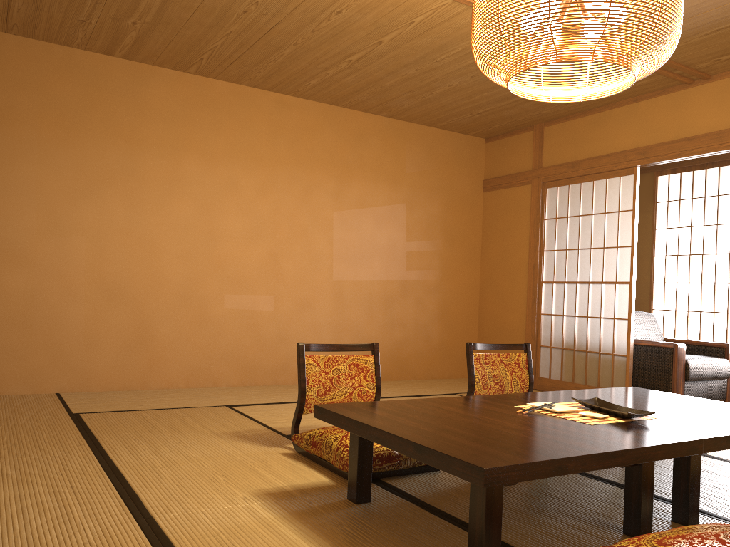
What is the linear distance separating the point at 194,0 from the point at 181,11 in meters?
0.21

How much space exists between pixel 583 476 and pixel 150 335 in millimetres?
3333

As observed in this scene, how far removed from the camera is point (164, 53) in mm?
4613

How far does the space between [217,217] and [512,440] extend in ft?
12.1

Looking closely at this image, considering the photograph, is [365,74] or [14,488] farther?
[365,74]

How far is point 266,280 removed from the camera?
537 centimetres

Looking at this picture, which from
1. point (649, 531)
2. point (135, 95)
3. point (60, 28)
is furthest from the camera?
point (135, 95)

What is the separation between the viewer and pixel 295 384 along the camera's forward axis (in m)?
5.47

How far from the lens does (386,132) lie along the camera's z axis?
19.6ft

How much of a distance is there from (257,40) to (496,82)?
2186 mm

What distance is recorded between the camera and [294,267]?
550cm

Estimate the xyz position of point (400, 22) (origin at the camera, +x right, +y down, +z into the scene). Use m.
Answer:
(0.22, -1.63, 3.91)

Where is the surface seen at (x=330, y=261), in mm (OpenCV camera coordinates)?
(-311, -226, 5682)

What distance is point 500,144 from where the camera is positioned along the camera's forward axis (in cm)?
642

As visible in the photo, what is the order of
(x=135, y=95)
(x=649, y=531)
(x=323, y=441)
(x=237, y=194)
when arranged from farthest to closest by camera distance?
(x=237, y=194), (x=135, y=95), (x=323, y=441), (x=649, y=531)

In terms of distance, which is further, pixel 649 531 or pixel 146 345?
pixel 146 345

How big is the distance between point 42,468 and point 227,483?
811 millimetres

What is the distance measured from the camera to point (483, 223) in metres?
6.59

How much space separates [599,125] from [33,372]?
4858 mm

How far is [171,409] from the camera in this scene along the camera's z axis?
413 centimetres

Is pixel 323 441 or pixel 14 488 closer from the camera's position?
pixel 14 488

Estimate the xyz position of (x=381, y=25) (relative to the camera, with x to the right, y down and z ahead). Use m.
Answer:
(0.11, -1.64, 3.97)

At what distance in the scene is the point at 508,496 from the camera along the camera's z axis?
259 centimetres
